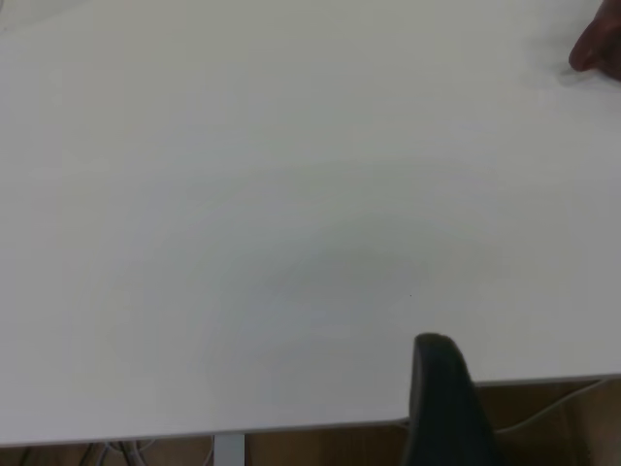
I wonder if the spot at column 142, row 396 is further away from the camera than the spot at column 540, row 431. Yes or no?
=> no
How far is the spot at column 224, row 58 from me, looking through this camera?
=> roughly 24.0 inches
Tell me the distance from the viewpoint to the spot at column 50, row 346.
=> roughly 19.2 inches
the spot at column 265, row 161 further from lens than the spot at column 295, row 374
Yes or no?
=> yes
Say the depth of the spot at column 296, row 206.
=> roughly 20.8 inches
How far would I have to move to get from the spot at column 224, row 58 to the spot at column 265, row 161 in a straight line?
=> roughly 5.3 inches
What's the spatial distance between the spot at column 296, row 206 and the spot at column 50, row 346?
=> roughly 9.2 inches
